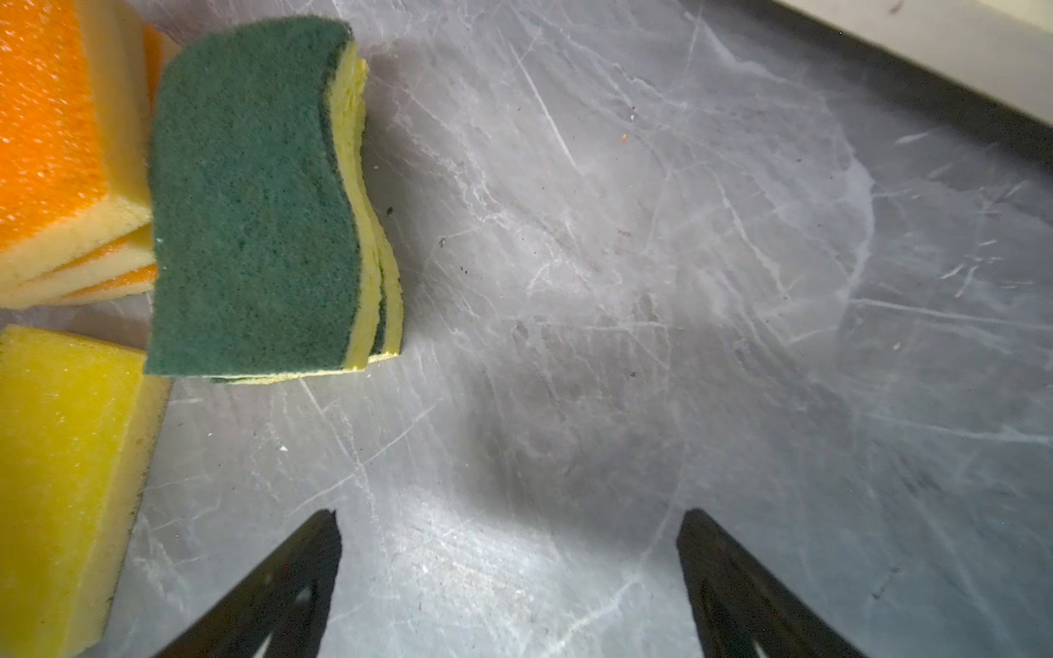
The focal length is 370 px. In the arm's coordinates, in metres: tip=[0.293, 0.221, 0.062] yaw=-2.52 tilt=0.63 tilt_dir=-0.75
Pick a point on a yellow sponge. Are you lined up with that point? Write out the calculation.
Yellow sponge: pixel (82, 407)
Going straight down, the gripper lands at: (528, 477)
Error right in the image ≈ -0.183 m
Error up in the image ≈ 0.025 m
Image right, in the arm's axes = (cos(yaw), sin(yaw)) = (cos(-2.52), sin(-2.52)) = (-0.813, -0.582)
Image up, in the arm's axes = (-sin(yaw), cos(yaw)) = (0.582, -0.813)
Move = error right × image right + error up × image up = -0.183 × (-0.813, -0.582) + 0.025 × (0.582, -0.813) = (0.163, 0.086) m
Goal = tip + move = (0.293, 0.221) + (0.163, 0.086) = (0.456, 0.307) m
Distance to move = √(0.163² + 0.086²) = 0.184 m
Lined up (within 0.02 m)? 0.184 ≥ 0.02, so no
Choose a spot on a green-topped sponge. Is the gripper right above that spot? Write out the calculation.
Green-topped sponge: pixel (276, 259)
Going straight down, the gripper lands at: (528, 477)
Error right in the image ≈ -0.071 m
Error up in the image ≈ 0.069 m
Image right, in the arm's axes = (cos(yaw), sin(yaw)) = (cos(-2.52), sin(-2.52)) = (-0.813, -0.582)
Image up, in the arm's axes = (-sin(yaw), cos(yaw)) = (0.582, -0.813)
Move = error right × image right + error up × image up = -0.071 × (-0.813, -0.582) + 0.069 × (0.582, -0.813) = (0.098, -0.015) m
Goal = tip + move = (0.293, 0.221) + (0.098, -0.015) = (0.391, 0.206) m
Distance to move = √(0.098² + (-0.015)²) = 0.099 m
Lined up (within 0.02 m)? 0.099 ≥ 0.02, so no
